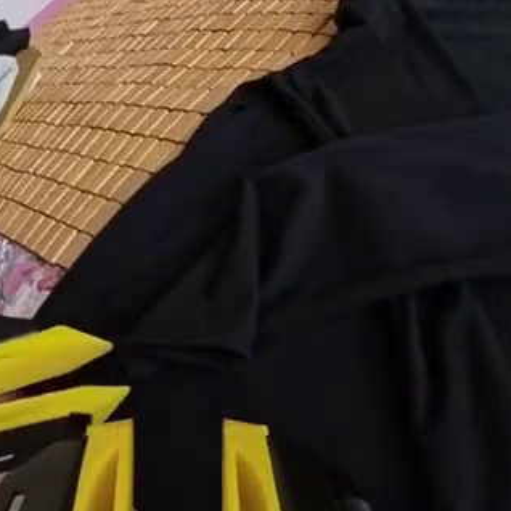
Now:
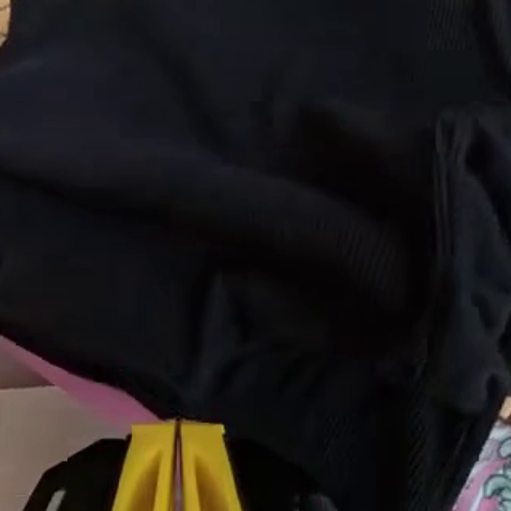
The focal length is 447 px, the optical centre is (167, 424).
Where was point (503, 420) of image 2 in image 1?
out of view
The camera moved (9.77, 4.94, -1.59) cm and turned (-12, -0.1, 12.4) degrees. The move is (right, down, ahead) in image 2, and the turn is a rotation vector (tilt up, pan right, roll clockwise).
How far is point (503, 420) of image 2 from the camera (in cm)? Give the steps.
In image 1: out of view, so can't triangulate
Estimated depth ≈ 15.1 cm
